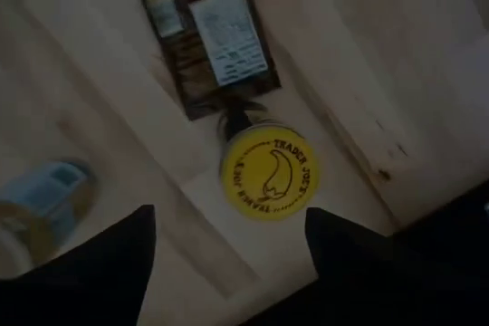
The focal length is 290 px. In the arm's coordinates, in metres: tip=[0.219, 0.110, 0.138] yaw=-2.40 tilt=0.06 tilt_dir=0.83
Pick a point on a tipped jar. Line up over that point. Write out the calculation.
Tipped jar: at (266, 172)
Going straight down, the gripper lands at: (232, 174)
Gap right in the image: about 0.017 m
Gap up in the image: about 0.002 m
Image right, in the arm's axes = (cos(yaw), sin(yaw)) = (cos(-2.40), sin(-2.40)) = (-0.737, -0.675)
Image up, in the arm's axes = (-sin(yaw), cos(yaw)) = (0.675, -0.737)
Move = gap right * image right + gap up * image up = 0.017 * (-0.737, -0.675) + 0.002 * (0.675, -0.737) = (-0.011, -0.013) m
Target = tip + move = (0.219, 0.110) + (-0.011, -0.013) = (0.208, 0.097) m
Distance to move = sqrt((-0.011)^2 + (-0.013)^2) = 0.017 m
Lined up already (within 0.02 m)? 0.017 < 0.02, so yes
